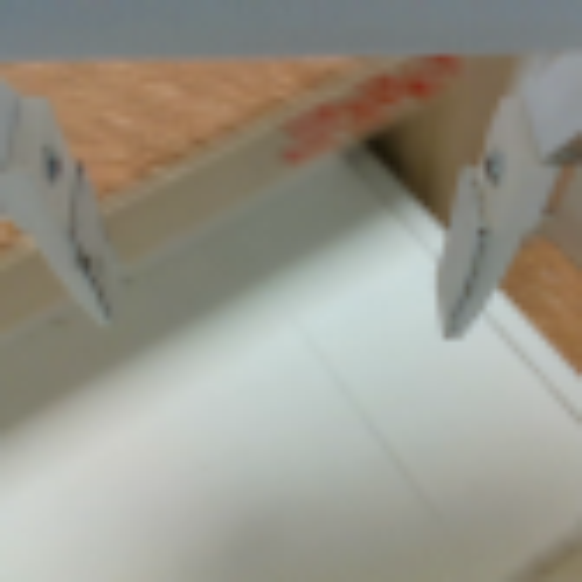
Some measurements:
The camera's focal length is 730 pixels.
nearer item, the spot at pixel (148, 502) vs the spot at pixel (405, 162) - the spot at pixel (148, 502)
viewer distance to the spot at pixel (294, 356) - 0.313 metres
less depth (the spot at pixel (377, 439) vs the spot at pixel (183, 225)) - the spot at pixel (183, 225)
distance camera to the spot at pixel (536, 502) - 0.280 metres
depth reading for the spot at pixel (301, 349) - 0.314 metres
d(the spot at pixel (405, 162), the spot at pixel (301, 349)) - 0.107 metres
